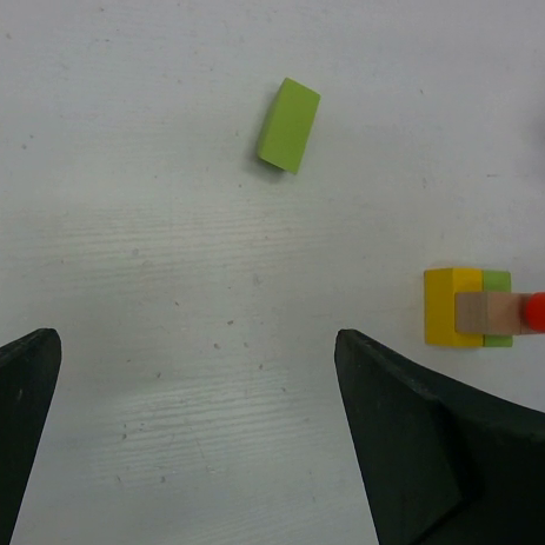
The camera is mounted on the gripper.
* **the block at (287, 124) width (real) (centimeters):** 2.7
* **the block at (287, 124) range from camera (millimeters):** 263
